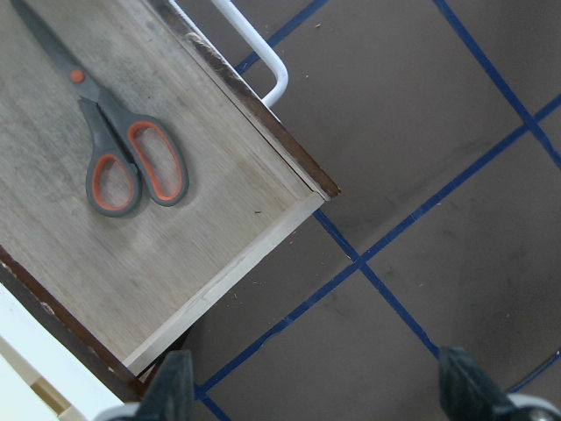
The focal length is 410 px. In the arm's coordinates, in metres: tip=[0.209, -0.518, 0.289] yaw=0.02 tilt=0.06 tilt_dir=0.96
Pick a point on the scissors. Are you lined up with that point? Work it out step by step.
Scissors: pixel (117, 129)
Spot straight below the gripper: (286, 249)
Offset right in the image ≈ -0.129 m
Offset up in the image ≈ 0.115 m
Image right, in the arm's axes = (cos(yaw), sin(yaw)) = (cos(0.02), sin(0.02)) = (1.000, 0.020)
Image up, in the arm's axes = (-sin(yaw), cos(yaw)) = (-0.020, 1.000)
Move = offset right × image right + offset up × image up = -0.129 × (1.000, 0.020) + 0.115 × (-0.020, 1.000) = (-0.131, 0.112) m
New position = tip + move = (0.209, -0.518) + (-0.131, 0.112) = (0.078, -0.406) m
Length of the move = √((-0.131)² + 0.112²) = 0.172 m
Lined up (within 0.02 m)? 0.172 ≥ 0.02, so no
